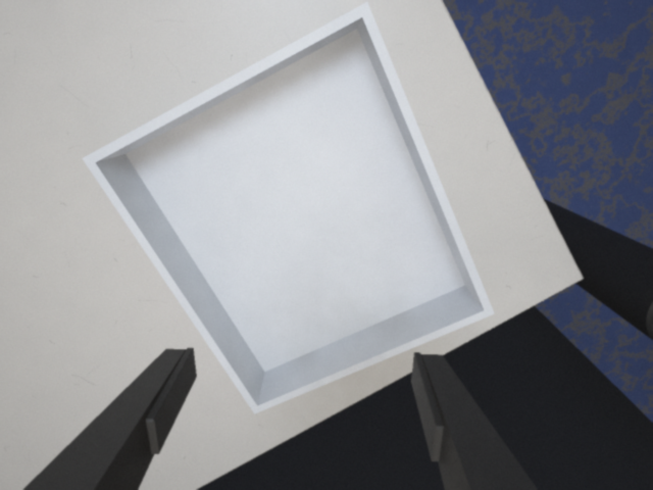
[request] Tell me the distance from the viewpoint to the surface at (207, 8).
Options: 37 centimetres | 80 centimetres
[reply] 37 centimetres
[request] Tell me the distance from the viewpoint to the bin located at (298, 215).
Options: 73 centimetres | 43 centimetres
[reply] 43 centimetres
[request] Tell me the distance from the viewpoint to the surface at (24, 286).
Options: 46 centimetres | 30 centimetres | 71 centimetres | 19 centimetres
[reply] 46 centimetres
[request] Tell me the distance from the viewpoint to the surface at (42, 468).
Options: 54 centimetres | 25 centimetres
[reply] 54 centimetres
[request] Tell me the distance from the viewpoint to the surface at (473, 382).
Options: 83 centimetres | 133 centimetres
[reply] 83 centimetres
